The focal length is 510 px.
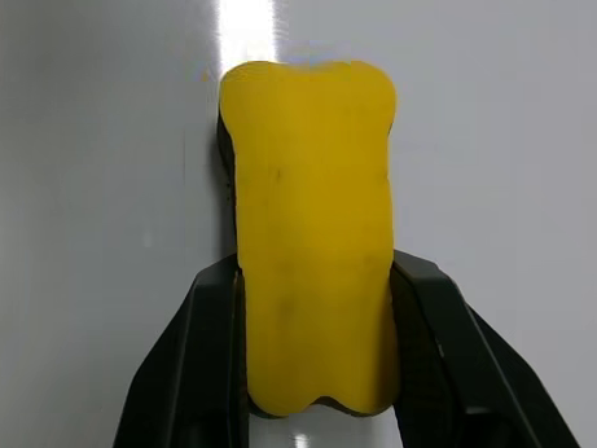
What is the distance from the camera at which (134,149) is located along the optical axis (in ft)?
0.360

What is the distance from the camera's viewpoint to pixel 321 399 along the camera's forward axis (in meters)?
0.090

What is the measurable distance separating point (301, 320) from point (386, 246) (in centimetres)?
2.0

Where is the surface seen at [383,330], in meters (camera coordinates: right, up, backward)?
(0.014, -0.018, -0.087)

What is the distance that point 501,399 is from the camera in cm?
6.4

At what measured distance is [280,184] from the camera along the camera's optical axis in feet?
0.296

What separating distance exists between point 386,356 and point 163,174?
0.198ft

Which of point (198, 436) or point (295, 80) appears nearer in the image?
point (198, 436)

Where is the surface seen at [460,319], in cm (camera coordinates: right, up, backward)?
(2.3, -1.4, -7.5)

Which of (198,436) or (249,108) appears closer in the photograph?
(198,436)

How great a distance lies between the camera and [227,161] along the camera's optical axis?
104mm

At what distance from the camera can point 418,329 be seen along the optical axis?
77 mm

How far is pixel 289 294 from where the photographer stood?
0.282 feet

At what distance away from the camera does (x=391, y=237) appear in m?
0.092

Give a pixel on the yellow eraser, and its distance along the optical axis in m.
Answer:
(310, 235), 0.088 m
